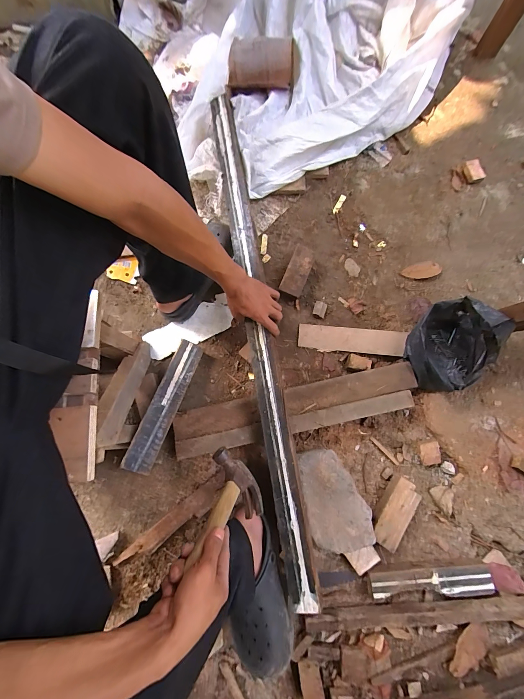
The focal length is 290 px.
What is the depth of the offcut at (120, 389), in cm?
60.2
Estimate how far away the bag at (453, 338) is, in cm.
64.2
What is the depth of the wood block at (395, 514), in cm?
62.0
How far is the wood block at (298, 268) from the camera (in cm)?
72.7
